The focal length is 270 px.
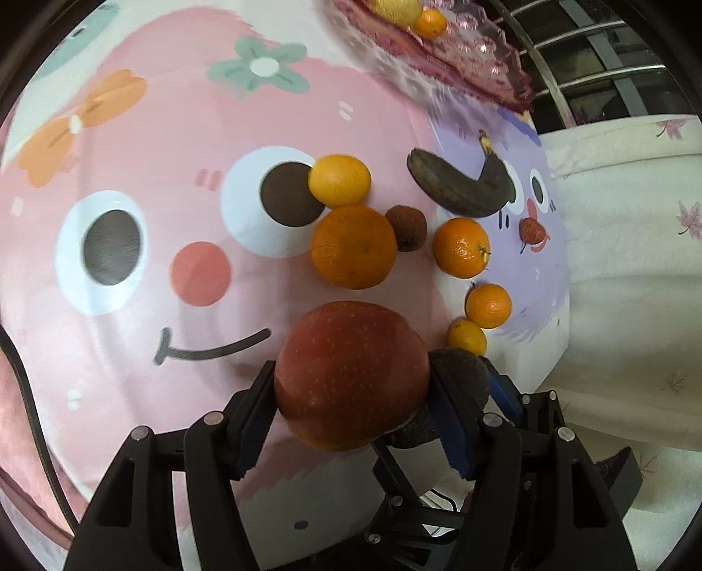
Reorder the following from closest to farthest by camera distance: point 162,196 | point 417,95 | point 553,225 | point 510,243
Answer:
point 162,196 → point 417,95 → point 510,243 → point 553,225

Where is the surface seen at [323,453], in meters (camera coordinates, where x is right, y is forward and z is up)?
(-0.018, 0.164, -0.107)

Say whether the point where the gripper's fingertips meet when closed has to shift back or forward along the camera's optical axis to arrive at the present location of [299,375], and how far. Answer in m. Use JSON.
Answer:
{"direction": "back", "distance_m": 0.043}

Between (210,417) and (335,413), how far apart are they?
0.042 meters

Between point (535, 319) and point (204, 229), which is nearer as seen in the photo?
point (204, 229)

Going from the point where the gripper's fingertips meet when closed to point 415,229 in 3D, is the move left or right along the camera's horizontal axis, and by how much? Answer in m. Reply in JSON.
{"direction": "right", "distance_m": 0.040}

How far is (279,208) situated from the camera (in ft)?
0.474

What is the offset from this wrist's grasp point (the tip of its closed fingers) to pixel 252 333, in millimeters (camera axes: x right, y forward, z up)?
(-53, 11, 15)

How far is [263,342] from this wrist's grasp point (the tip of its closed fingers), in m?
0.051

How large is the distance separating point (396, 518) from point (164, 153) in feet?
0.812

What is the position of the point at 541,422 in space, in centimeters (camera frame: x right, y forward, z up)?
(13.8, 14.2, -9.0)

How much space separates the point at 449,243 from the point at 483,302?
0.059 metres

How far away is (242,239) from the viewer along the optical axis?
136 millimetres

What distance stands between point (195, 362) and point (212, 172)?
0.344 feet

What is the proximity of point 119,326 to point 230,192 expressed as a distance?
97 mm

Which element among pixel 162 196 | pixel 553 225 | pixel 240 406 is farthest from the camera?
pixel 553 225

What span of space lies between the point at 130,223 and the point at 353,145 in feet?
0.484

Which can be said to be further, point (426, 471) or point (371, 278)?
point (426, 471)

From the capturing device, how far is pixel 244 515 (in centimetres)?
13.8

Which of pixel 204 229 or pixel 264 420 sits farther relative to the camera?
pixel 204 229

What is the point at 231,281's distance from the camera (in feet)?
0.443

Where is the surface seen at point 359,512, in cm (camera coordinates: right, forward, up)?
(0.8, 18.2, -18.8)

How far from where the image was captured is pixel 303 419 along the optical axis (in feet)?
0.285

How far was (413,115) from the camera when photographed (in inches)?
7.34

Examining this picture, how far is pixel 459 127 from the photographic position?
213 mm

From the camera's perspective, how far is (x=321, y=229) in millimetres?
133

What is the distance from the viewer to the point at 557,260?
0.327 metres
